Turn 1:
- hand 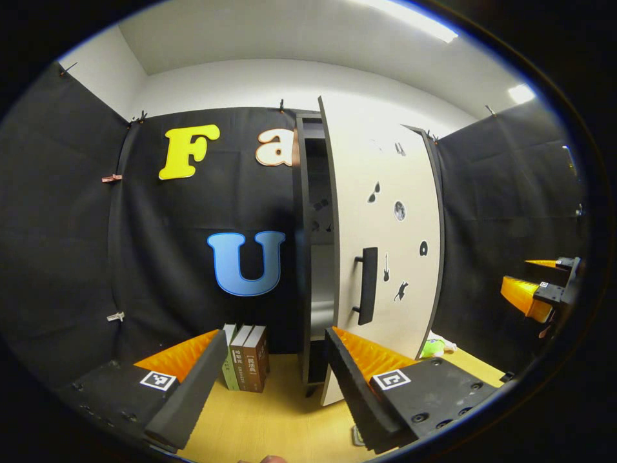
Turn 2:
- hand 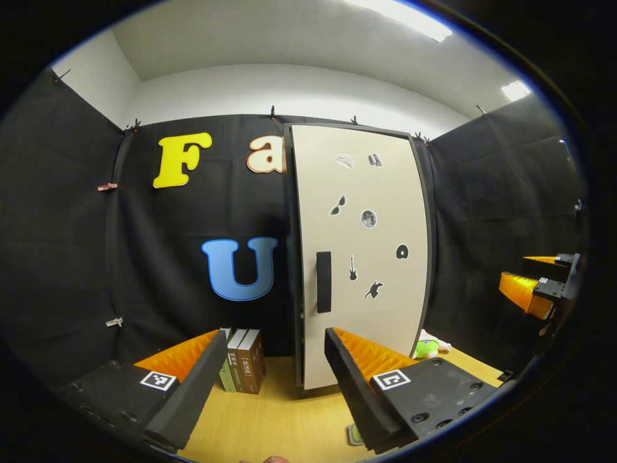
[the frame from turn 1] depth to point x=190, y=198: 78.0 centimetres.
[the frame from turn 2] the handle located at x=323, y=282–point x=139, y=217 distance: 83.5 centimetres.
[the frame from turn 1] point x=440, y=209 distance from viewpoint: 47.8 centimetres.
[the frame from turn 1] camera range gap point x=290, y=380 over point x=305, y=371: 14.5 centimetres.
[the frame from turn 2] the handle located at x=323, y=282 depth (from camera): 42.6 centimetres.
